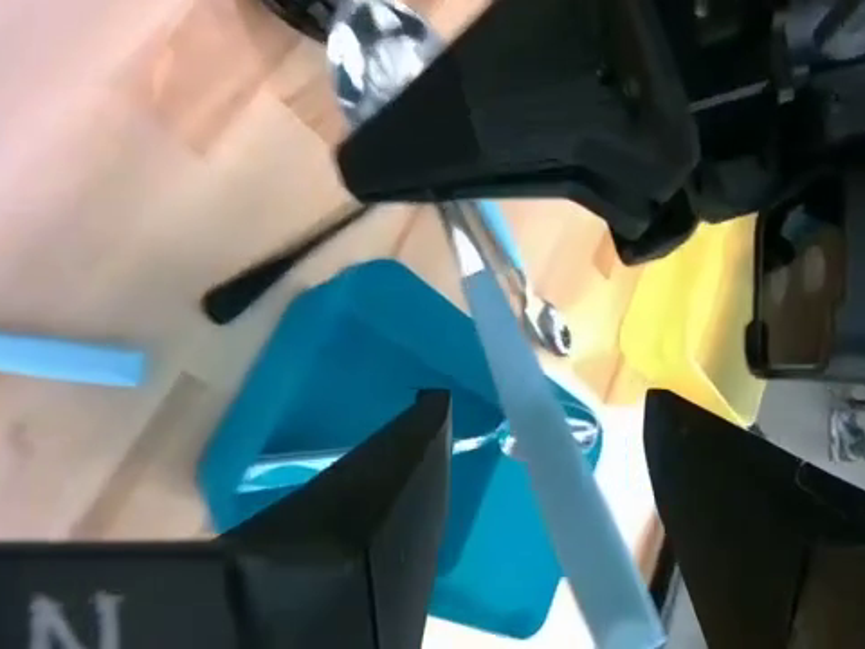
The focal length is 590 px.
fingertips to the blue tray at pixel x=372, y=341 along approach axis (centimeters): 18.6
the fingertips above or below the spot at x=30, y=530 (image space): above
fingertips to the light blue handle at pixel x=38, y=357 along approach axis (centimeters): 9.3
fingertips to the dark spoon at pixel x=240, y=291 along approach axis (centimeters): 14.9
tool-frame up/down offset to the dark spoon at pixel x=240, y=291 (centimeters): down 2.1
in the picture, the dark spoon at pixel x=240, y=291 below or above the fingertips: above
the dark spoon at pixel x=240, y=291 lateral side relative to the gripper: left
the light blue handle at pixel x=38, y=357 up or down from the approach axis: down
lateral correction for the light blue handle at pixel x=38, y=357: left
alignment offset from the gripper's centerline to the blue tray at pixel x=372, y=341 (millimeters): left 80 and down 60
